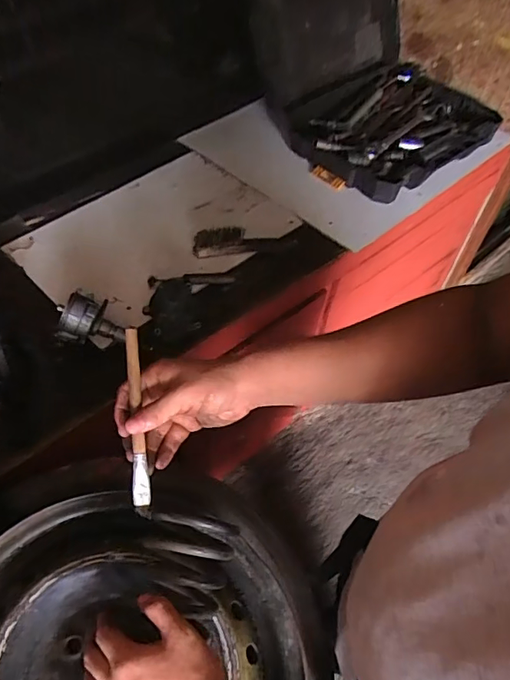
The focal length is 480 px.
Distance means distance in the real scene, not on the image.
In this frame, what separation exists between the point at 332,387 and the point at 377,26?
126.9 cm

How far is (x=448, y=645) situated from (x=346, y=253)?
2.841 feet

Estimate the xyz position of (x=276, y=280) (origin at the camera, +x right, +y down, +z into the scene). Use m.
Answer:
(0.037, -0.108, 0.996)

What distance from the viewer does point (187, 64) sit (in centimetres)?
114.3

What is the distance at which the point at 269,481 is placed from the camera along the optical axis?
139.5cm

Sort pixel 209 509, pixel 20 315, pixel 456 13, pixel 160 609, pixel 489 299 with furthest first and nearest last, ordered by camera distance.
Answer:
pixel 456 13, pixel 20 315, pixel 209 509, pixel 489 299, pixel 160 609

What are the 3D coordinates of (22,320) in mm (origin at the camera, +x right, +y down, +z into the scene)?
(-424, -31, 857)

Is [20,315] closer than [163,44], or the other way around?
[20,315]

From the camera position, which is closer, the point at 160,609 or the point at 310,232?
the point at 160,609

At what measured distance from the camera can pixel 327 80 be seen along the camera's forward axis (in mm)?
1315

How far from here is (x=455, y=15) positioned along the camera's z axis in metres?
1.27

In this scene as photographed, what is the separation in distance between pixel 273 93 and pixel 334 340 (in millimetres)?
967

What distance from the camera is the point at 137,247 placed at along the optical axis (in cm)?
98.6

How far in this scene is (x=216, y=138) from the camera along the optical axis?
4.116 feet

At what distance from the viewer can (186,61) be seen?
1.13 metres

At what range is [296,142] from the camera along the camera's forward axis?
1195mm

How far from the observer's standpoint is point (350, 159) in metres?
1.16

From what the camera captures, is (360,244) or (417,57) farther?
(417,57)

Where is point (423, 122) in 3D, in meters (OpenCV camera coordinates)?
(0.382, -0.489, 1.255)

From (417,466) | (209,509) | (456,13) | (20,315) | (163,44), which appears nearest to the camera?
(209,509)

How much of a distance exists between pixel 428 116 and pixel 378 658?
4.125 feet

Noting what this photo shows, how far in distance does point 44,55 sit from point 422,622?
1053 millimetres

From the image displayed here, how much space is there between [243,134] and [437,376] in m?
1.02
